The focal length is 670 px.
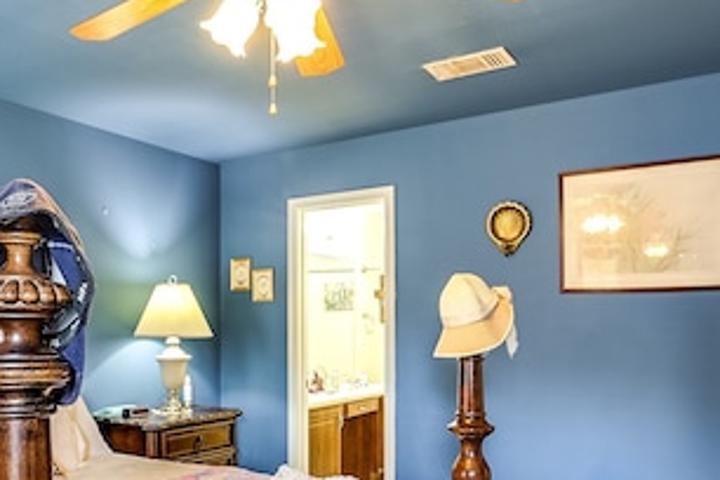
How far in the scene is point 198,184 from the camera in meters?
4.53

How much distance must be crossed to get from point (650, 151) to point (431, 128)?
113 cm

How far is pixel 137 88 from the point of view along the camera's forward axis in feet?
10.5

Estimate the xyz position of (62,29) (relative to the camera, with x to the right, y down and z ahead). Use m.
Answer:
(-1.14, -0.79, 2.59)

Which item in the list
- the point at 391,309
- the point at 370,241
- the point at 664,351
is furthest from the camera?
the point at 370,241

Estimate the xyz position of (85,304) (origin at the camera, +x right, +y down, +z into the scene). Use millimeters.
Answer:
(-346, 81, 811)

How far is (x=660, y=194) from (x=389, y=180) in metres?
1.42

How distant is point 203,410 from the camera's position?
152 inches

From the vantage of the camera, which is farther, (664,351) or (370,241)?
(370,241)

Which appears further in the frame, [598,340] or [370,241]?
[370,241]

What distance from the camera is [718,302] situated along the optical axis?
3.25 meters

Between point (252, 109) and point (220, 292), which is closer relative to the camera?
point (252, 109)

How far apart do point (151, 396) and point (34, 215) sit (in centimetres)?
347

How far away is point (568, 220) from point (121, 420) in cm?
253

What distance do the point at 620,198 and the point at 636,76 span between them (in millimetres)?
555

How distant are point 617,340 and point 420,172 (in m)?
1.40

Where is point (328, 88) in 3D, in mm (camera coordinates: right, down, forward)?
(-170, -698, 3338)

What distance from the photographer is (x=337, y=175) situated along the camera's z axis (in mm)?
4270

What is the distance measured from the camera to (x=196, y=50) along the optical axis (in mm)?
2816

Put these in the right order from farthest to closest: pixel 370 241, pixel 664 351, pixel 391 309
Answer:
1. pixel 370 241
2. pixel 391 309
3. pixel 664 351

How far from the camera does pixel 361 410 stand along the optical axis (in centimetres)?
502

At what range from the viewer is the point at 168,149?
4.28 meters

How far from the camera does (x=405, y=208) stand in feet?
13.2
